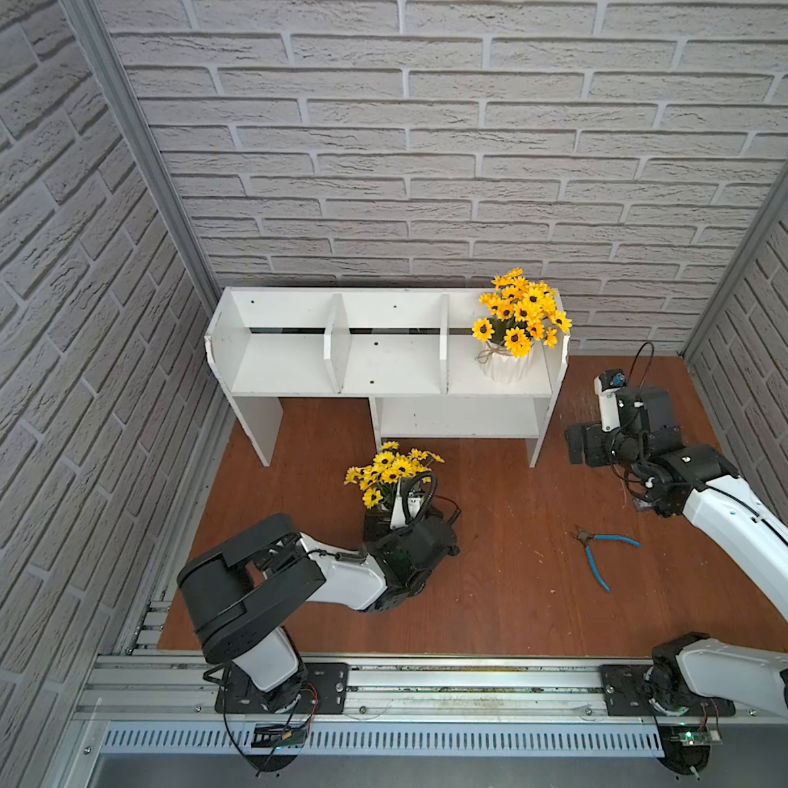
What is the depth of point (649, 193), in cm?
95.3
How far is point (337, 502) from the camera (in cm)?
97.7
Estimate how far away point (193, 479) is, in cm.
105.4
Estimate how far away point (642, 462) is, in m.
0.60
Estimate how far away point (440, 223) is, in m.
1.01
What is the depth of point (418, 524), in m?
0.82
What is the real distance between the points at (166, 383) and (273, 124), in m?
0.54
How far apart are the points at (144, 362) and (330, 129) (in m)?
0.55
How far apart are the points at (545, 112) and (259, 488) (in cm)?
90.4
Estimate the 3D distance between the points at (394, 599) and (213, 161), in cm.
85.5
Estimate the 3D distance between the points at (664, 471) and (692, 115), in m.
0.67
